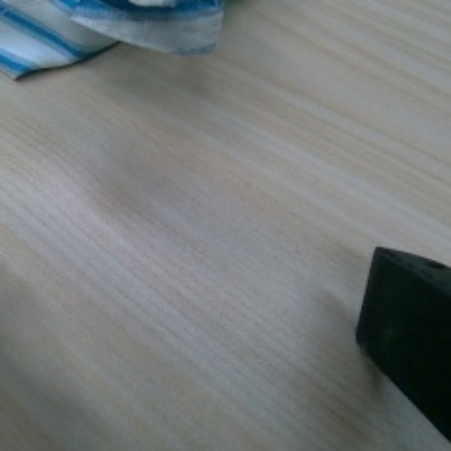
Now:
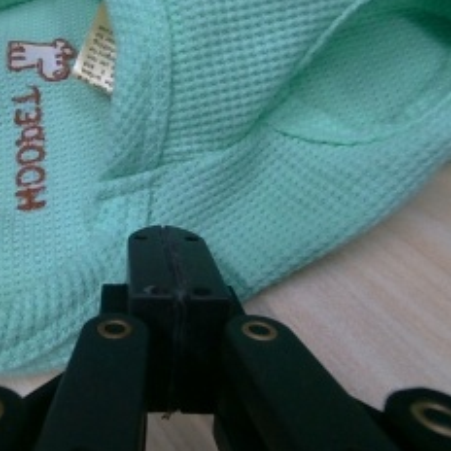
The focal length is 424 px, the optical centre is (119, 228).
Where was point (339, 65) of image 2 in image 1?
out of view
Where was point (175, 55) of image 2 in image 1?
out of view
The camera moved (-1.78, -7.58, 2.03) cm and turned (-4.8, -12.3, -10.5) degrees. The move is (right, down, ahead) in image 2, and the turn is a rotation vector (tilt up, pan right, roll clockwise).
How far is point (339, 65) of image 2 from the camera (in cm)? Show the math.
Match in image 1: out of view, so can't triangulate
Estimated depth ≈ 10.4 cm
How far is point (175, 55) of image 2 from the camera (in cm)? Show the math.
Match in image 1: out of view, so can't triangulate
Estimated depth ≈ 9.1 cm
